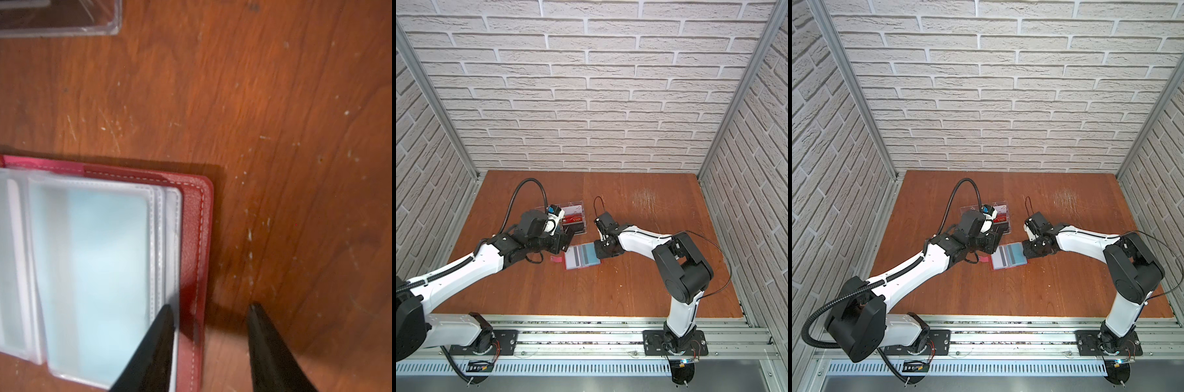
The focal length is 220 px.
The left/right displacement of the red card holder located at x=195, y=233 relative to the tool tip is 0.5 centimetres to the left.
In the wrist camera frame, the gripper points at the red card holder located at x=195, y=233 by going up.
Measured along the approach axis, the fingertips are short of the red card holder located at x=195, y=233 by 1.2 centimetres.
